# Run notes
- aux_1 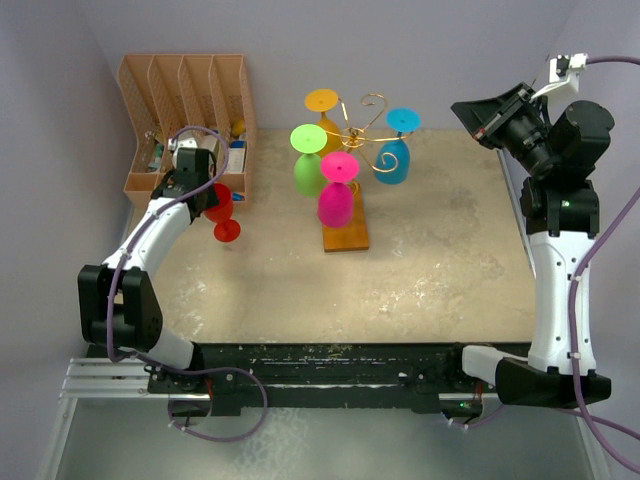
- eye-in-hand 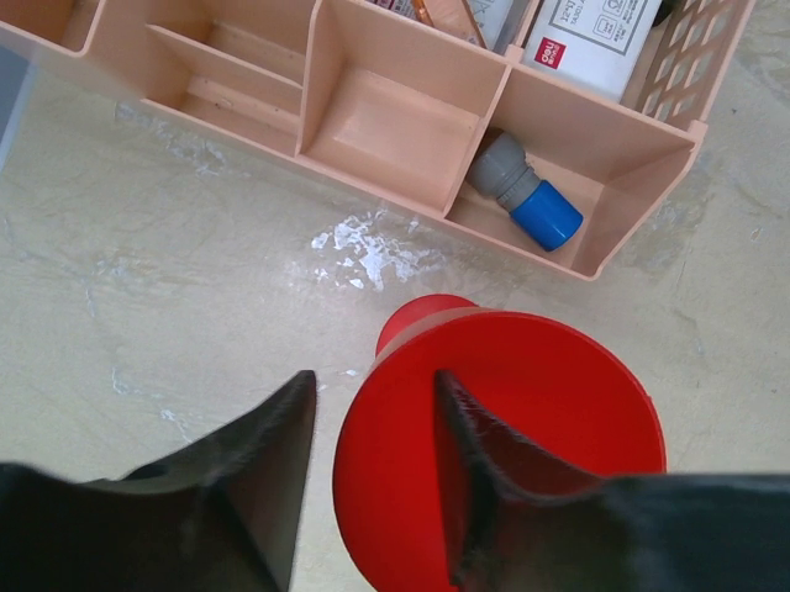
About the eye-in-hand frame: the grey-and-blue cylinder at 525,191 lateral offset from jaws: right 74 mm
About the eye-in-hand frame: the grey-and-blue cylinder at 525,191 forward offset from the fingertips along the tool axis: 128 mm
